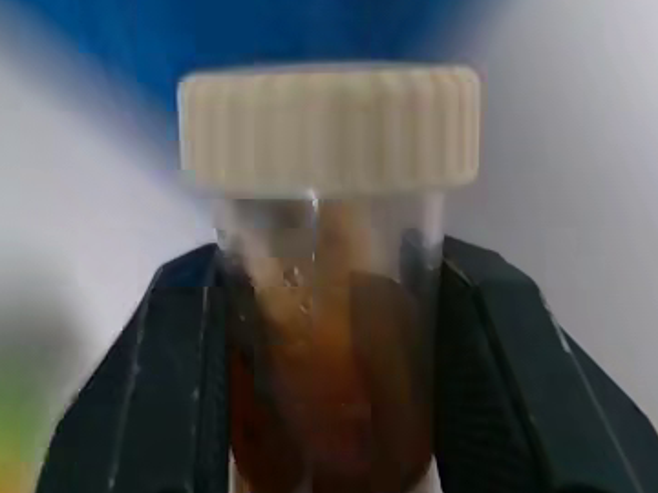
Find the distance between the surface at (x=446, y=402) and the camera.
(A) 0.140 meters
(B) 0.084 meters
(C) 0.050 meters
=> B
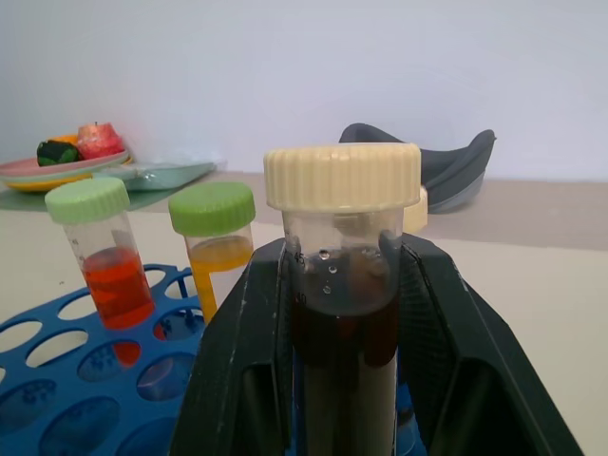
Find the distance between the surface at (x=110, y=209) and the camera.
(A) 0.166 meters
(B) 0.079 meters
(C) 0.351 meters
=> A
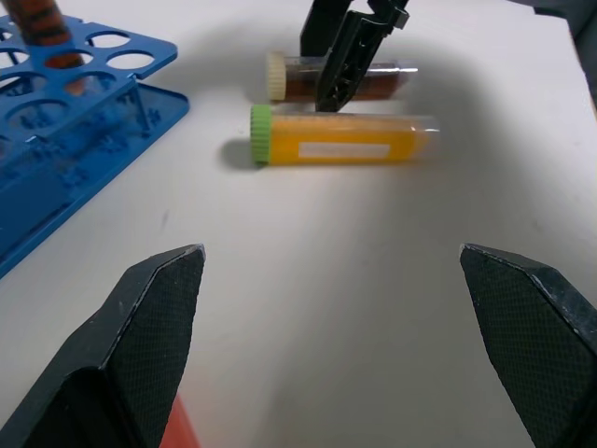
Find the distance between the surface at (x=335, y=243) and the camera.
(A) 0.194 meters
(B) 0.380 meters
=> A
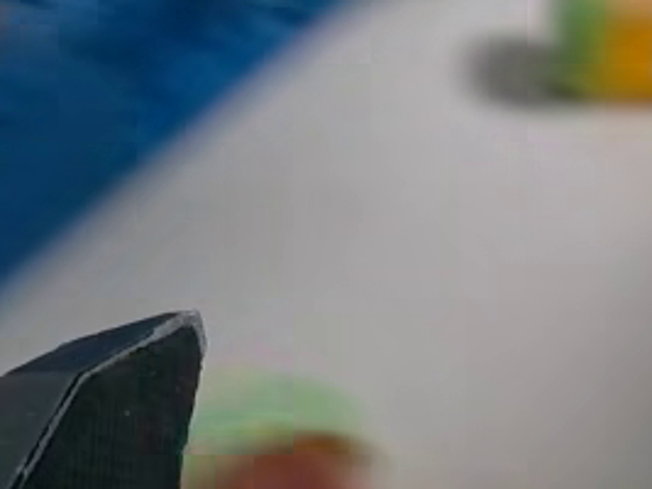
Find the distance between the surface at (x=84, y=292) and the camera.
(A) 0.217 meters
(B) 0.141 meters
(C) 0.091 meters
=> A
